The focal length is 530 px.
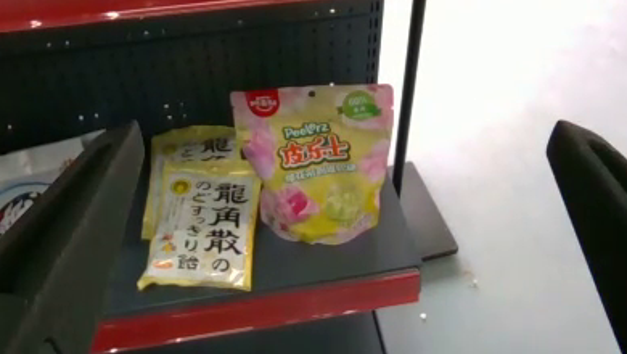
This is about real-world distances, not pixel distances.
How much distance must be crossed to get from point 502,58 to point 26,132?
1.487m

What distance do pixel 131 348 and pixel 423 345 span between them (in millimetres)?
685

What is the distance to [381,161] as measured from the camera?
61.0 centimetres

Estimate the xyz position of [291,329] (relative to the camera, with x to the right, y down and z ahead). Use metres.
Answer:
(-0.043, 0.306, 1.074)

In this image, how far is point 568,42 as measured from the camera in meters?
1.825

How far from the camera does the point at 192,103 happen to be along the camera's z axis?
780mm

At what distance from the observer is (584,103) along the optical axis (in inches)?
64.42

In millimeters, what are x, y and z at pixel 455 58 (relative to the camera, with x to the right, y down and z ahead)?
(476, -394, 1760)

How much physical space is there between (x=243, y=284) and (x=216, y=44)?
1.072 ft

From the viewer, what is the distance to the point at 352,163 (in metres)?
0.604

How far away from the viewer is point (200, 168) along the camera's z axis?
2.402 feet

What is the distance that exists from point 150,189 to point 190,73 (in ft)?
0.567

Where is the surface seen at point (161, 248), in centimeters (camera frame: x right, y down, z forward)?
(-18.3, 8.7, 63.8)

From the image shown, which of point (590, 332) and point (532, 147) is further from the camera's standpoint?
point (532, 147)

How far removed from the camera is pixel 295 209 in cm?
63.4

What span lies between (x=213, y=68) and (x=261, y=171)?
0.703 ft

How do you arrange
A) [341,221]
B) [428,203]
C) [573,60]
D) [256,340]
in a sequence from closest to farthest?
[341,221]
[256,340]
[428,203]
[573,60]

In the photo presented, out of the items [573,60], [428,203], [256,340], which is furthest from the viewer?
[573,60]

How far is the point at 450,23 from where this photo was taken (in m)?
1.883

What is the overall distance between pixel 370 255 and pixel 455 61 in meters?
1.247

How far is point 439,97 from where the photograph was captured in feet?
5.379

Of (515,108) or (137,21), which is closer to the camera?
(137,21)
